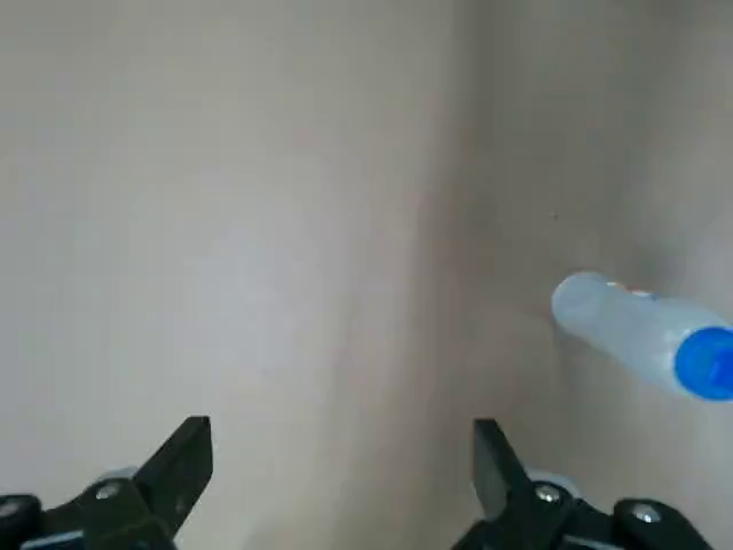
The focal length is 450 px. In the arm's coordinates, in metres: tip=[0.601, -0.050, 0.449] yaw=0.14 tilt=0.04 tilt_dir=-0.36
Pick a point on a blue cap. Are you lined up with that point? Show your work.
Blue cap: pixel (703, 361)
Spot straight below the gripper: (357, 271)
Error right in the image ≈ 0.281 m
Error up in the image ≈ -0.043 m
Image right, in the arm's axes = (cos(yaw), sin(yaw)) = (cos(0.14), sin(0.14)) = (0.990, 0.140)
Image up, in the arm's axes = (-sin(yaw), cos(yaw)) = (-0.140, 0.990)
Move = error right × image right + error up × image up = 0.281 × (0.990, 0.140) + (-0.043) × (-0.140, 0.990) = (0.284, -0.003) m
Goal = tip + move = (0.601, -0.050) + (0.284, -0.003) = (0.885, -0.053) m
Length of the move = √(0.284² + (-0.003)²) = 0.284 m
Lined up (within 0.02 m)? 0.284 ≥ 0.02, so no
